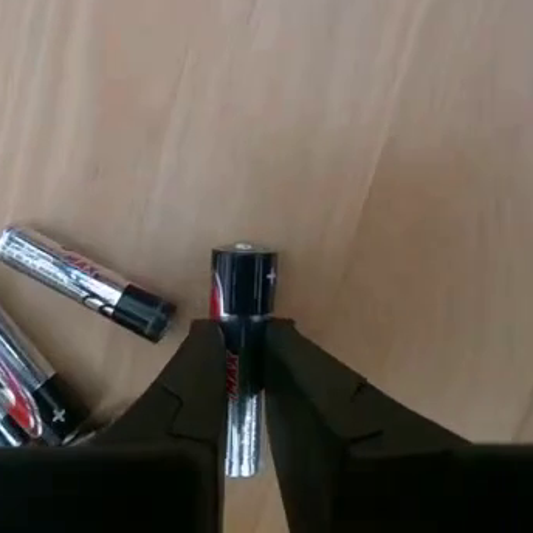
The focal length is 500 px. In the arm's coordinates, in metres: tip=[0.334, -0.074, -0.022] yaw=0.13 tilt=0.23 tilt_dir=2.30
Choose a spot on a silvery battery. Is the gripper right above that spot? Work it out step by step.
Silvery battery: at (239, 347)
Going straight down, the gripper lands at: (251, 346)
Error right in the picture ≈ -0.002 m
Error up in the picture ≈ 0.003 m
Picture right, in the arm's axes = (cos(yaw), sin(yaw)) = (cos(0.13), sin(0.13)) = (0.992, 0.130)
Picture up, in the arm's axes = (-sin(yaw), cos(yaw)) = (-0.130, 0.992)
Move = error right * picture right + error up * picture up = -0.002 * (0.992, 0.130) + 0.003 * (-0.130, 0.992) = (-0.002, 0.003) m
New position = tip + move = (0.334, -0.074) + (-0.002, 0.003) = (0.332, -0.071) m
Length of the move = sqrt((-0.002)^2 + 0.003^2) = 0.004 m
Lined up (within 0.02 m)? 0.004 < 0.02, so yes
